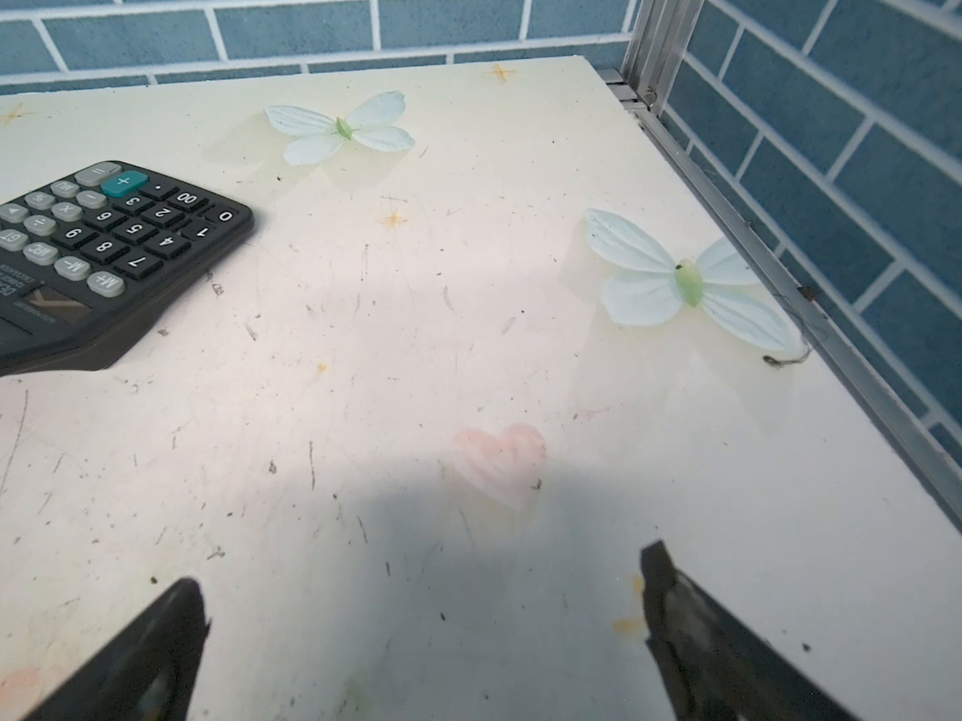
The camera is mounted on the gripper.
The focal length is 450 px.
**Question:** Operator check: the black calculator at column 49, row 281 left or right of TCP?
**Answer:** Left!

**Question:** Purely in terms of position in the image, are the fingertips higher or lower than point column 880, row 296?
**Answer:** The fingertips are lower in the image.

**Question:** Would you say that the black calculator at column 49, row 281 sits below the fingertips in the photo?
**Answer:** No.

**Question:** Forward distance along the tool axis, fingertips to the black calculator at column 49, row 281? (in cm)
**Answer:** I'd say 13.0 cm.

